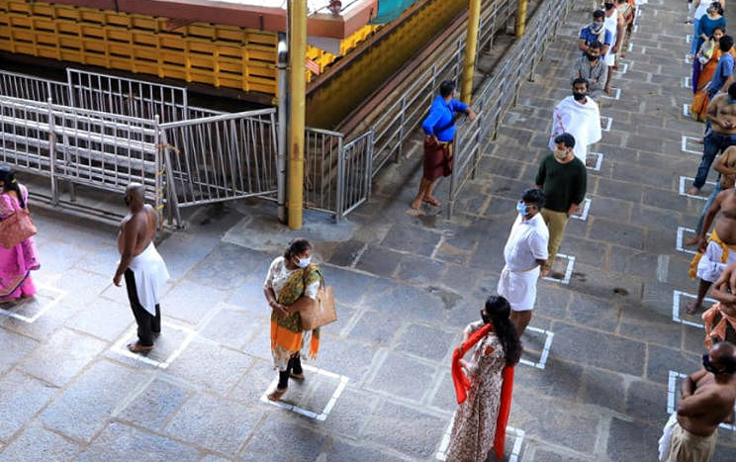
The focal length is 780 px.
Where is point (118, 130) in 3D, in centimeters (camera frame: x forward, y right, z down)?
(922, -304, -123)

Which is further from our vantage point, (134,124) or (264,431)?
(134,124)

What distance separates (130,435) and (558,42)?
12036 millimetres

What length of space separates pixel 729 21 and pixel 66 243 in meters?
14.8

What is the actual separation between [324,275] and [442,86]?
2.37m

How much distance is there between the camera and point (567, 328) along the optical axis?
7.05 m

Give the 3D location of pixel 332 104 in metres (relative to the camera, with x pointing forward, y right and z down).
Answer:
(10.41, -0.48, -1.70)

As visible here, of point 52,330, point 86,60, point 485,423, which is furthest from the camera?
point 86,60

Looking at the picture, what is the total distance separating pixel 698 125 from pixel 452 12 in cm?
601

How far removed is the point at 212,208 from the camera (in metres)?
8.61

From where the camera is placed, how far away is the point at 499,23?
50.0ft

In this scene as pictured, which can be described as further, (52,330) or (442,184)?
(442,184)

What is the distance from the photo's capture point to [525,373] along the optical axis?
21.2 feet

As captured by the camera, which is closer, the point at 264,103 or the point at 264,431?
the point at 264,431

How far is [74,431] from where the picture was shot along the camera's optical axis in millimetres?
5510

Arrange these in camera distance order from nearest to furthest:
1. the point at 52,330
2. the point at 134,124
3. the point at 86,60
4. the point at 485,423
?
the point at 485,423 → the point at 52,330 → the point at 134,124 → the point at 86,60

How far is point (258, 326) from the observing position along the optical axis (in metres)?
6.75

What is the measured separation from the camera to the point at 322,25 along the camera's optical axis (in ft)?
26.5

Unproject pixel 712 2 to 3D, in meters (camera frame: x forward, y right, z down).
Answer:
(11.34, 4.85, -3.24)

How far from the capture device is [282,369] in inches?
232

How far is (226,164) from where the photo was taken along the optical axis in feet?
31.3

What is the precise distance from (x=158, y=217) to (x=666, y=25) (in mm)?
12603

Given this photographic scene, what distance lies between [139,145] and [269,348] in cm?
272
